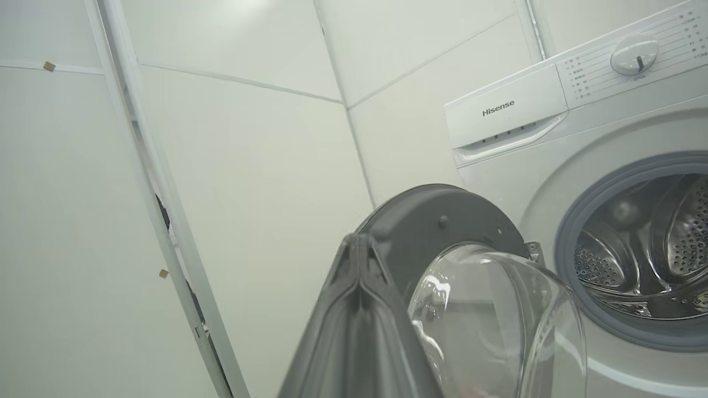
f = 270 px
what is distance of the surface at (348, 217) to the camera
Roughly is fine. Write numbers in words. one hundred twenty centimetres
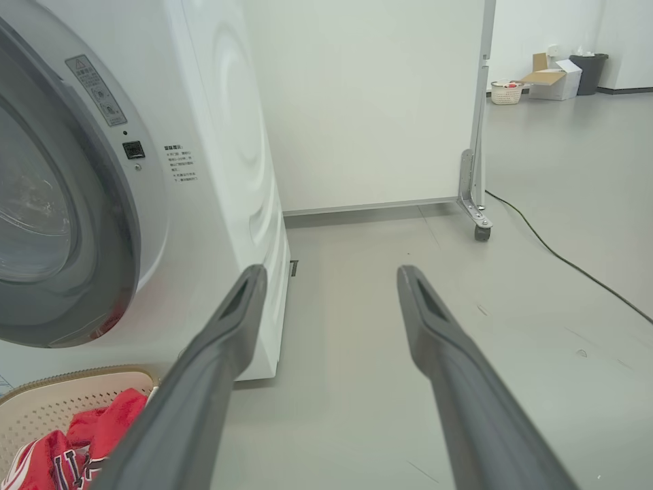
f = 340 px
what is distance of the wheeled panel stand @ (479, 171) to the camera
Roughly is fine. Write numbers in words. one hundred ten centimetres
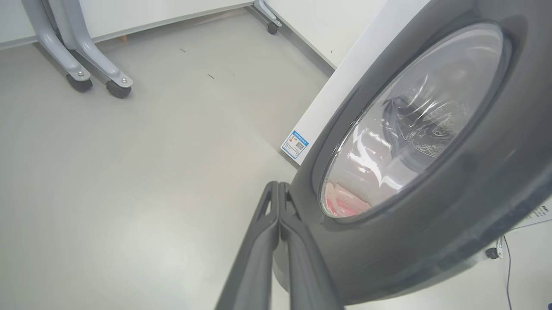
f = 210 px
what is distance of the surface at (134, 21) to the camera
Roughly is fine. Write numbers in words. seventy-two centimetres
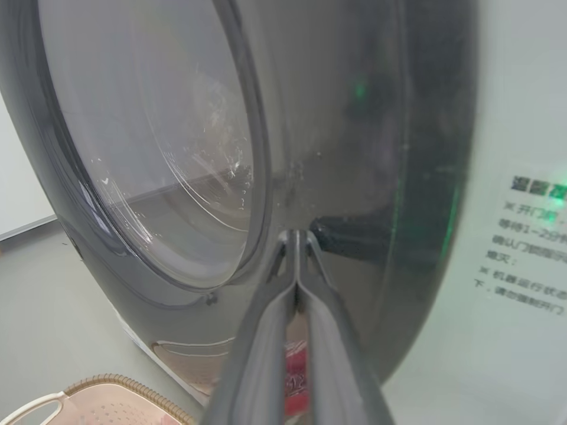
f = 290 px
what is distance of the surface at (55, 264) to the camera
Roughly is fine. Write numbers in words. ninety-four centimetres
